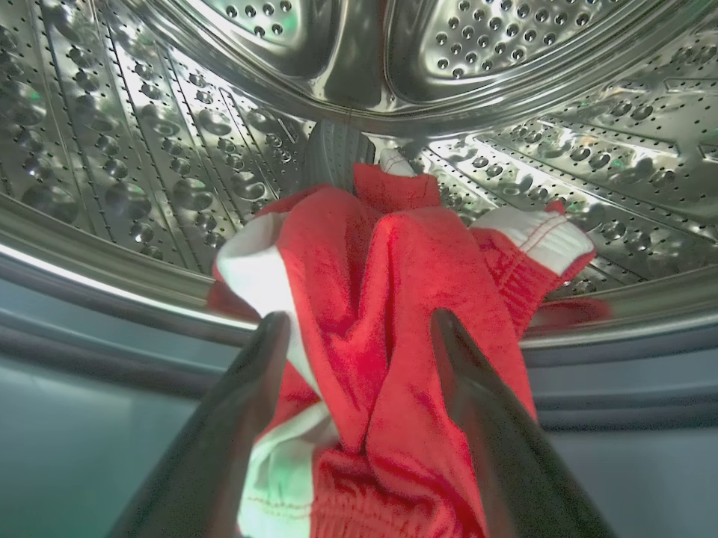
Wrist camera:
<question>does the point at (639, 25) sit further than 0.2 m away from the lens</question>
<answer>Yes</answer>
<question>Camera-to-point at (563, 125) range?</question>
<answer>About 0.287 m</answer>
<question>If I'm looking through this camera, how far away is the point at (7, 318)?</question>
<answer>About 0.113 m</answer>
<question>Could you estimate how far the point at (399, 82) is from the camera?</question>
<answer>About 0.329 m</answer>
